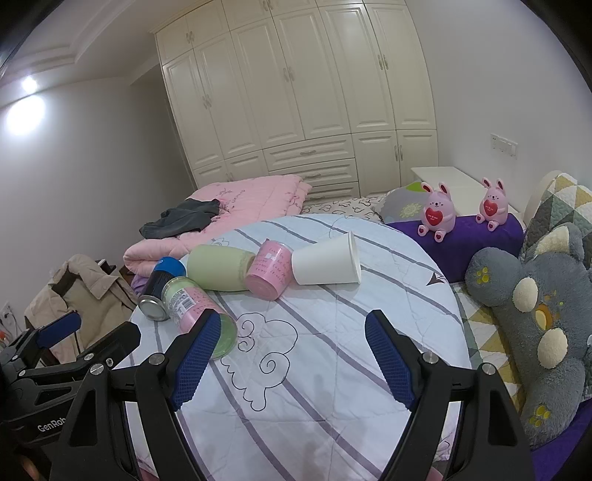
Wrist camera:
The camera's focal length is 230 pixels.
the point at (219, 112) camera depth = 1753 mm
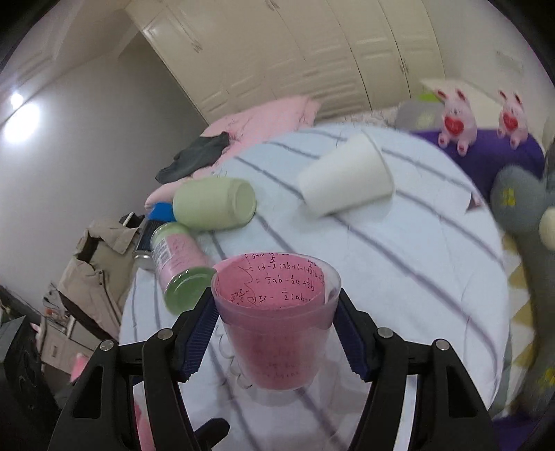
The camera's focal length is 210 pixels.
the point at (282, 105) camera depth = 1203 mm
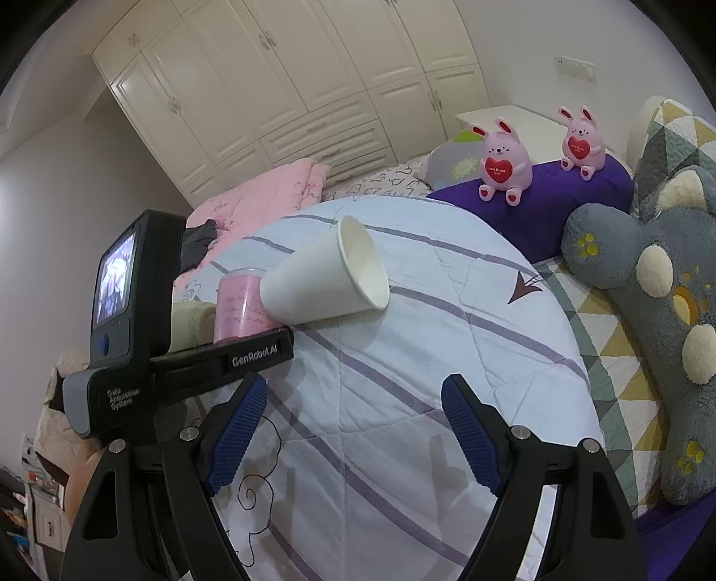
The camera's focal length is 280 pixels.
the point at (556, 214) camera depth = 436 mm
